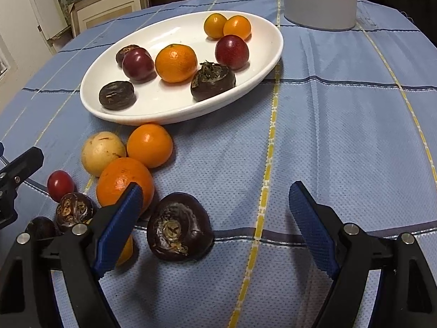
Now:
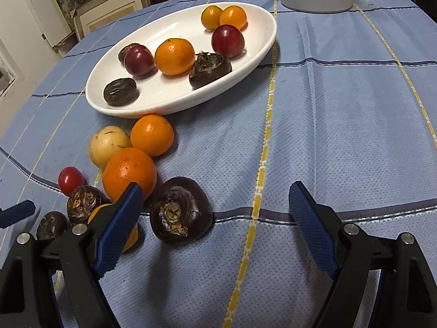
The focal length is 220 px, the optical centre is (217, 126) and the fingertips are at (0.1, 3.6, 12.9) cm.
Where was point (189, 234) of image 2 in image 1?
[189, 254]
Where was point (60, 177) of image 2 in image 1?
[49, 181]
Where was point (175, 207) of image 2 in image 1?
[174, 225]
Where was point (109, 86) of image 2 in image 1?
[105, 88]
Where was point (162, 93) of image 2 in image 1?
[161, 100]
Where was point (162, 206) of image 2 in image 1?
[161, 222]
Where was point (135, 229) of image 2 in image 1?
[129, 242]
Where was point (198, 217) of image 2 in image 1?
[199, 236]
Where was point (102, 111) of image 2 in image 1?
[96, 114]
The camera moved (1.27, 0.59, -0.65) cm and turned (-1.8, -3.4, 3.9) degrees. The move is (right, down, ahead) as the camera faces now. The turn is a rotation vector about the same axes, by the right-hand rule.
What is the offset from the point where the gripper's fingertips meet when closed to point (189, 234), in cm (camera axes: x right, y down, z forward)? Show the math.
Same point in image 1: (189, 254)
Lens distortion: significant, but it mostly cancels in the depth
Without the rotation = (189, 254) rotated by (1.8, 3.4, -3.9) degrees = (211, 245)
Shift in x = 211 - 189 = 22 px
Pixels from centre = 211 - 217 = -6 px
Depth = (focal length × move right - pixels from centre × move ahead) / shift = (220 × 1.27 - (-6) × (-0.65)) / 22 = (279.4 - 3.9) / 22 = 275.5 / 22 = 12.5 cm
Right of the camera ≈ -1.7 cm
Down from the camera ≈ 6.8 cm
Offset = (right, down, depth) - fingertips = (-1.7, 6.8, 12.5) - (0.1, 3.6, 12.9) = (-1.8, 3.2, -0.4) cm
Is that point where the fingertips would close? no
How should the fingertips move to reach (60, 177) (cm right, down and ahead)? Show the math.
Same point in image 1: (49, 181)
Lens distortion: too large to triangulate
Estimated depth ≈ 17.1 cm
Right of the camera ≈ -15.4 cm
Down from the camera ≈ 5.0 cm
Offset = (right, down, depth) - fingertips = (-15.4, 5.0, 17.1) - (0.1, 3.6, 12.9) = (-15.5, 1.4, 4.2) cm
Is that point where the fingertips would close? no
